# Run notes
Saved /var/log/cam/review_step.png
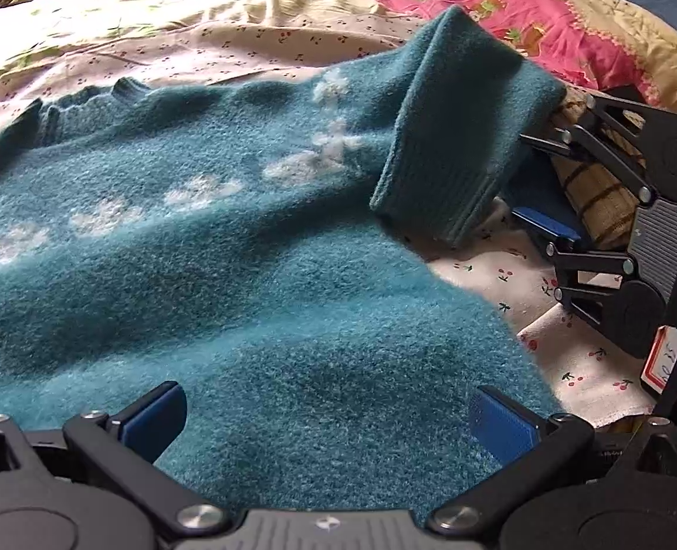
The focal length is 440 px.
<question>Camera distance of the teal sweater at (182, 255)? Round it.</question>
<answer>25 cm</answer>
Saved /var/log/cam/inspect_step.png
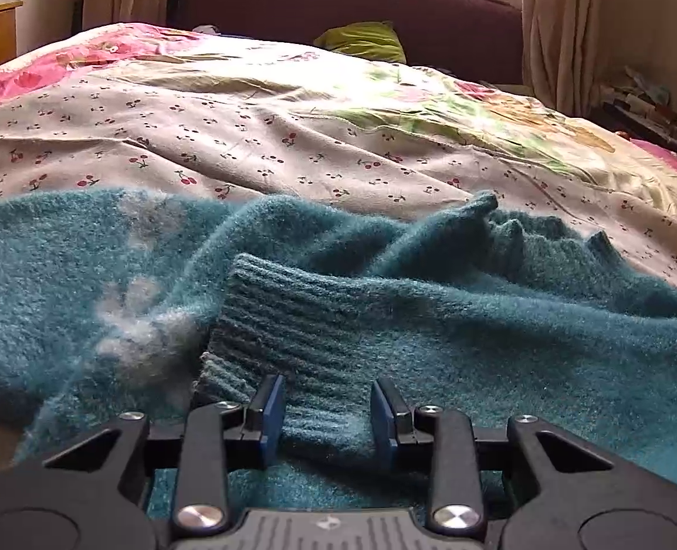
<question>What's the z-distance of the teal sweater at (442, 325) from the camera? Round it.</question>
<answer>19 cm</answer>
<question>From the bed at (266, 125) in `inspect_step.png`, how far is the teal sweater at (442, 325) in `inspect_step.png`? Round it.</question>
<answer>29 cm</answer>
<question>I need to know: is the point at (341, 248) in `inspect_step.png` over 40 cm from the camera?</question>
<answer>No</answer>
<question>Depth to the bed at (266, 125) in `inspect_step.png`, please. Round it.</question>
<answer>39 cm</answer>
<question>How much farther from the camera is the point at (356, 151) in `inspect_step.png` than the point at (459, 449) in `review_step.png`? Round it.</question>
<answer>18 cm</answer>
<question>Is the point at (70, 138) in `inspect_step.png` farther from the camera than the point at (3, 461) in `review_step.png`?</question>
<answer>Yes</answer>
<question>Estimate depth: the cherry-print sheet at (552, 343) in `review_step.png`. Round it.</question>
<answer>24 cm</answer>
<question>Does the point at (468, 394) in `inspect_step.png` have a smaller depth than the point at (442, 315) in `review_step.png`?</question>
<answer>Yes</answer>
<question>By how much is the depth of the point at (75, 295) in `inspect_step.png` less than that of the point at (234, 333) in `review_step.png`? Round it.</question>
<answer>7 cm</answer>
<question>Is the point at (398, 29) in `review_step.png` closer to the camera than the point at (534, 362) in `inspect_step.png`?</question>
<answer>No</answer>
